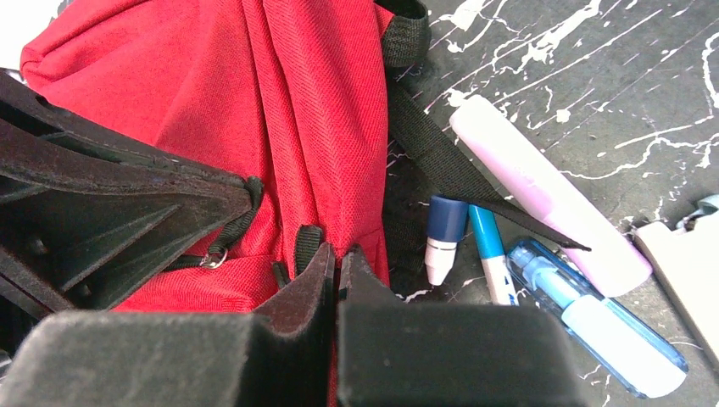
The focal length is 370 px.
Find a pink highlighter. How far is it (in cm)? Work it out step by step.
Position in the image: (612, 266)
Edge pixels: (462, 104), (634, 288)
Span in pixels = sqrt((634 - 462)^2 + (288 - 104)^2) = 252 px
Real span ≈ 11.8 cm
Depth = focal length * real span / span in pixels = 370 * 11.8 / 252 = 17.3 cm
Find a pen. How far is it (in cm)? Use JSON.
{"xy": [500, 284], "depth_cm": 19.3}
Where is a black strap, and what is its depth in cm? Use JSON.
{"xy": [432, 152], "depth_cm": 21.4}
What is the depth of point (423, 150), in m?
0.215
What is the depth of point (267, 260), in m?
0.171
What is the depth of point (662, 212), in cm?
16.6
